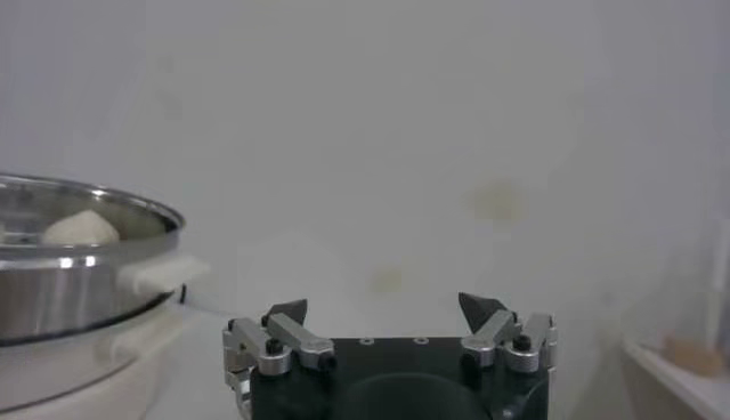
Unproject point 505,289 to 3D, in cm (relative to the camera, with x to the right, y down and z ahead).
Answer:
(23.0, 12.0, 62.4)

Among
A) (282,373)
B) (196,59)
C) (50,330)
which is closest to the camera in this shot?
(282,373)

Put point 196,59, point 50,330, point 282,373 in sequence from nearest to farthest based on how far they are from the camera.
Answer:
point 282,373
point 50,330
point 196,59

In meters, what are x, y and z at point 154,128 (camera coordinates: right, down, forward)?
(-0.406, -0.168, 0.710)

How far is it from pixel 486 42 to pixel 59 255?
599 millimetres

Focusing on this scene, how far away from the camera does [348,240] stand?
65.6 centimetres

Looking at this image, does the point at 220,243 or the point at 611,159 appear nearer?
the point at 611,159

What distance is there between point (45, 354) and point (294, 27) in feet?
1.85

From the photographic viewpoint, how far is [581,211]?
0.59m

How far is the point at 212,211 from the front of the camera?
0.70 m

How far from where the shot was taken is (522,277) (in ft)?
2.03

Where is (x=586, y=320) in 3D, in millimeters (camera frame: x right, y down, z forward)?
(357, 168, 608)

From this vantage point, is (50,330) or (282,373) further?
(50,330)

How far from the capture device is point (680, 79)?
0.55 meters

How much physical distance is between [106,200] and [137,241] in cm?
22.0

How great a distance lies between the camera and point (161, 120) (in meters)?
0.71

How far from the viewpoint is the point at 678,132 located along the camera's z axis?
558 mm

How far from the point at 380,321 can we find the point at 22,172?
0.75 m

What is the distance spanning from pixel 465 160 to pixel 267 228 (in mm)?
364

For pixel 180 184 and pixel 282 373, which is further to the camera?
pixel 180 184

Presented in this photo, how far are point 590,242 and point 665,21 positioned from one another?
0.34 m

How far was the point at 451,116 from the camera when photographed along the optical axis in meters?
0.61

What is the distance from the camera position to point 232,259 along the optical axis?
2.266ft
